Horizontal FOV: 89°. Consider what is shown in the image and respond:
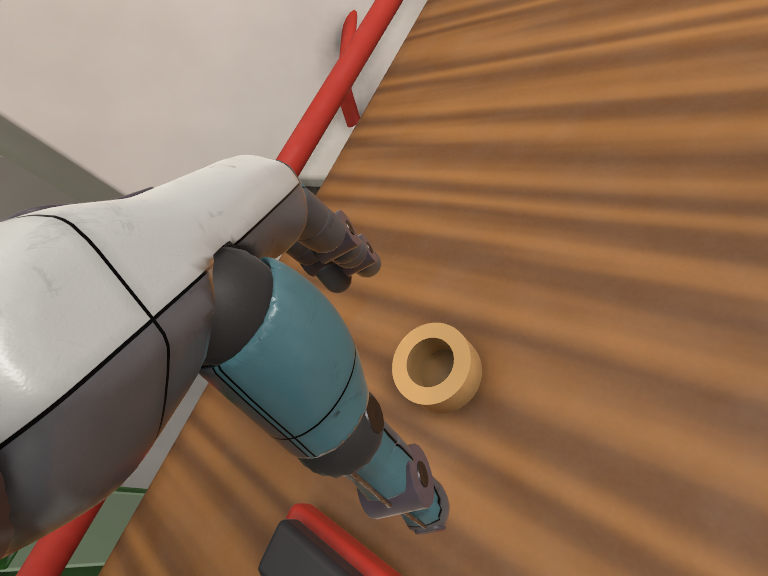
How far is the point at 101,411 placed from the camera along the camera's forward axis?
63mm

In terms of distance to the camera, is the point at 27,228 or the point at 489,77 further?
the point at 489,77

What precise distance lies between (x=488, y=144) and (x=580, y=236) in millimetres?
159

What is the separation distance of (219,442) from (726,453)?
42.0cm

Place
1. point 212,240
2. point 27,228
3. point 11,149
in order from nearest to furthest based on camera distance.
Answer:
point 27,228, point 212,240, point 11,149

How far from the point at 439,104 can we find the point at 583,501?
0.449 m

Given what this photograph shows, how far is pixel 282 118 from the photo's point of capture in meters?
0.689

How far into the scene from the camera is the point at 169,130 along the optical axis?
555mm

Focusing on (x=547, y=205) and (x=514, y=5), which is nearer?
(x=547, y=205)

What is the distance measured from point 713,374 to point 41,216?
319mm

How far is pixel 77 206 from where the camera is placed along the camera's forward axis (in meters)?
0.075

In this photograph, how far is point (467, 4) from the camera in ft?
1.900

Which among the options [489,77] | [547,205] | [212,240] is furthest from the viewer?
[489,77]

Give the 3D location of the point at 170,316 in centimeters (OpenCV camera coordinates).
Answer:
(-4.1, 0.5, 7.5)

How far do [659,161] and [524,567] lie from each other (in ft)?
1.040

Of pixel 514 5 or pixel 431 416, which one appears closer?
pixel 431 416

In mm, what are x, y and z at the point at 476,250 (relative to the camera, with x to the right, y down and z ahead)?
(86, -35, 368)

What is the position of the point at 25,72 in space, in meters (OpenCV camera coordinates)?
(-0.395, -0.237, 0.434)

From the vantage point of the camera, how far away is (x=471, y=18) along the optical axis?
557 mm

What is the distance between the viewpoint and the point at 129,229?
0.077 meters

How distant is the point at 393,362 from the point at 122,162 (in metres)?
0.462

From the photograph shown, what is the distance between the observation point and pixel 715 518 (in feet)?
0.694

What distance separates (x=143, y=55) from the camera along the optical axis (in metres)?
0.515
